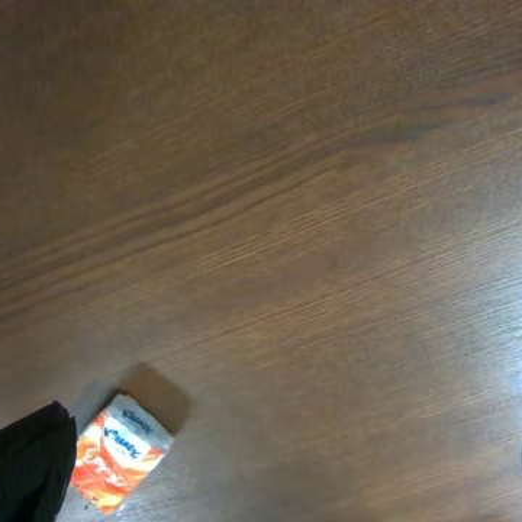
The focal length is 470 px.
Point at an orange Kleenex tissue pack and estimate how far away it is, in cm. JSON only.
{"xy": [125, 442], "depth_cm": 33.4}
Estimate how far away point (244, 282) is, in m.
0.31
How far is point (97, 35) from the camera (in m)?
0.28
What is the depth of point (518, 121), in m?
0.28
